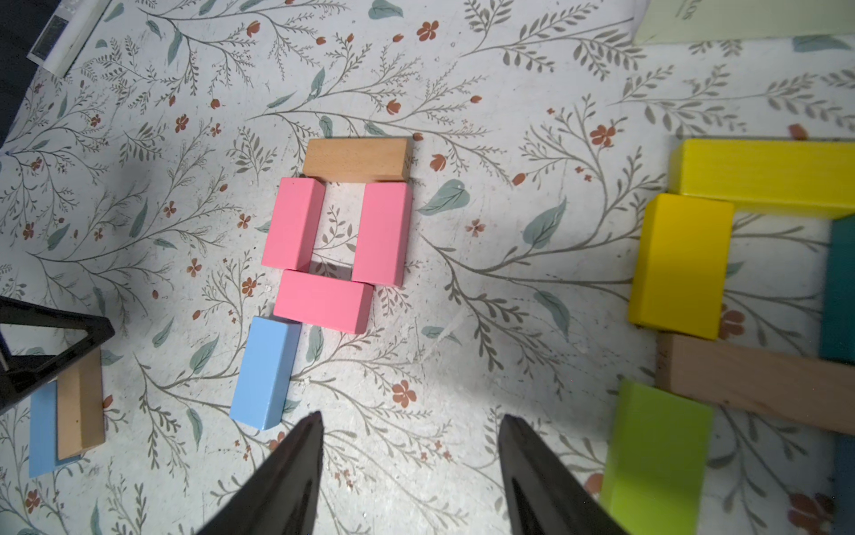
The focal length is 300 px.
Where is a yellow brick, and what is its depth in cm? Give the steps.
Location: (680, 264)
Opposite edges: (671, 331), (693, 197)
Apparent size = √((693 - 671)² + (331 - 197)²) = 136 px
Real size ≈ 6.1 cm
Distance from the camera = focal length · real size / apparent size = 300 · 6.1 / 136 = 13.5 cm
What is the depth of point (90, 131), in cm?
31.6
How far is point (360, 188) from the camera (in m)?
0.213
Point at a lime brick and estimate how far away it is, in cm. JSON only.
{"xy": [657, 458], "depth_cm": 12.7}
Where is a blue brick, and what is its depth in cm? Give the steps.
Location: (266, 373)
Opposite edges: (240, 366), (290, 378)
Apparent size = √((290 - 240)² + (378 - 366)²) = 51 px
Real size ≈ 3.2 cm
Distance from the camera = focal length · real size / apparent size = 300 · 3.2 / 51 = 18.8 cm
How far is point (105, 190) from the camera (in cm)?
29.0
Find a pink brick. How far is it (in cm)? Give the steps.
Location: (293, 222)
Opposite edges: (284, 269), (305, 178)
Apparent size = √((305 - 284)² + (269 - 178)²) = 93 px
Real size ≈ 6.0 cm
Distance from the camera = focal length · real size / apparent size = 300 · 6.0 / 93 = 19.4 cm
